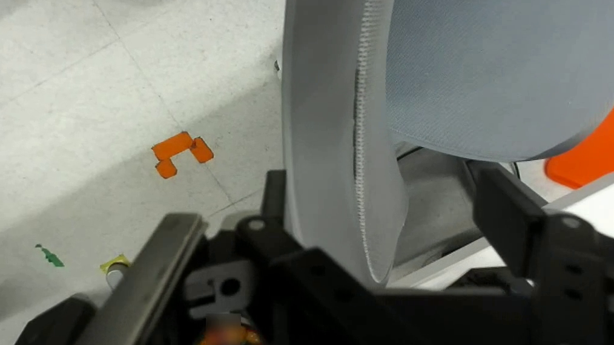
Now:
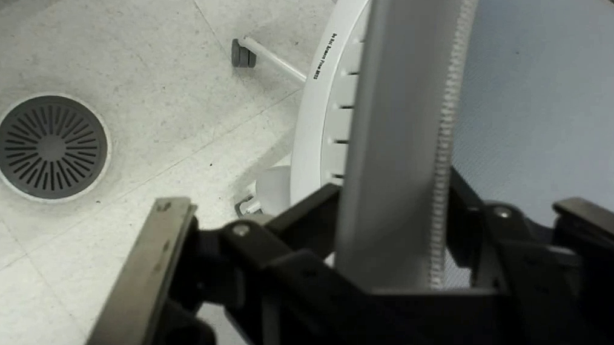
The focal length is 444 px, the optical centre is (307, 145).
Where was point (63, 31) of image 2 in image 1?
out of view
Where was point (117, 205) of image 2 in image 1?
out of view
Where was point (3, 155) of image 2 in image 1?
out of view
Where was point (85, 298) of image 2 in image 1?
[171, 83]
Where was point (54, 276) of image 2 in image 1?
[144, 61]
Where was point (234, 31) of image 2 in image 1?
out of view
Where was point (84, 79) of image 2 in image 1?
out of view
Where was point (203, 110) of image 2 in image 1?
out of view
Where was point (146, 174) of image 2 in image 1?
out of view
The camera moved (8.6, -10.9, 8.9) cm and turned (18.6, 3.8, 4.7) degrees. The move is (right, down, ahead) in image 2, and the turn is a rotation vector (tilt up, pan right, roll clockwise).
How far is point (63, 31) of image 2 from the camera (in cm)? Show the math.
In image 1: out of view, so can't triangulate
Depth by eye ≈ 97.8 cm
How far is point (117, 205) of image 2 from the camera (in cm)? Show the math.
In image 1: out of view, so can't triangulate
Depth by eye ≈ 101.7 cm
